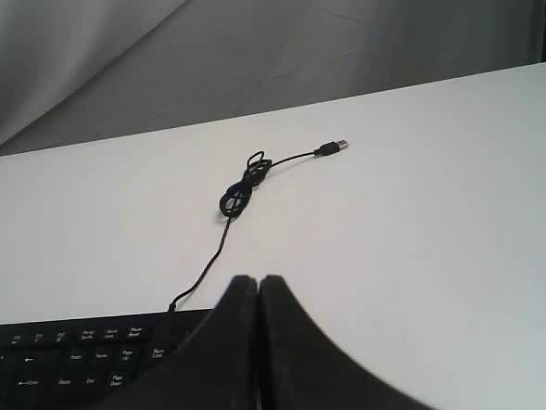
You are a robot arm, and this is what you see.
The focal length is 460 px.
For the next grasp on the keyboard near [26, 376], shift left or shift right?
Easy: left.
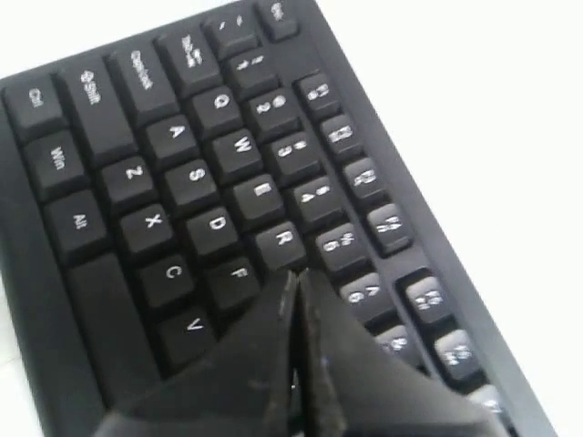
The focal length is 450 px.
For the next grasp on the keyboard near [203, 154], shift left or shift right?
Easy: left.
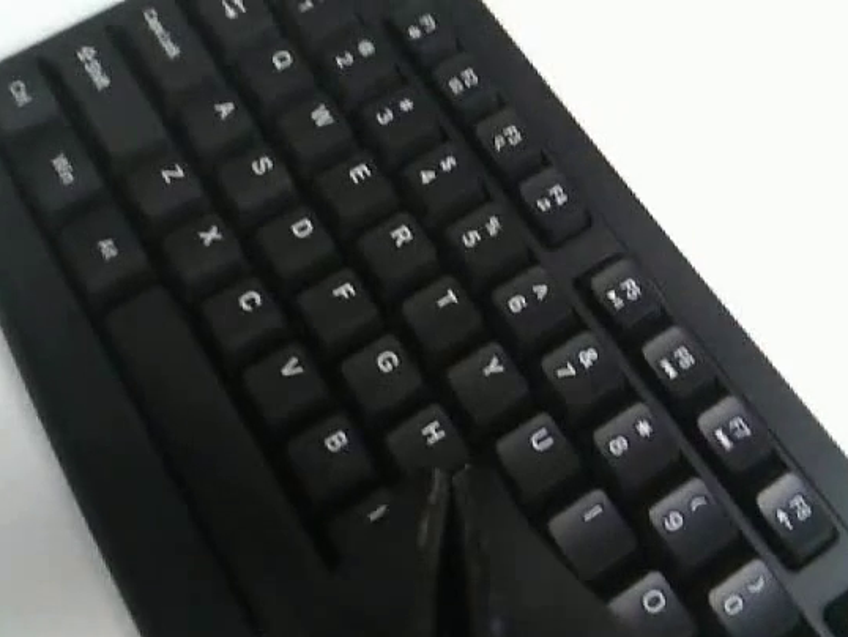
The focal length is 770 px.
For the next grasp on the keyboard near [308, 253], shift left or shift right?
Easy: left.
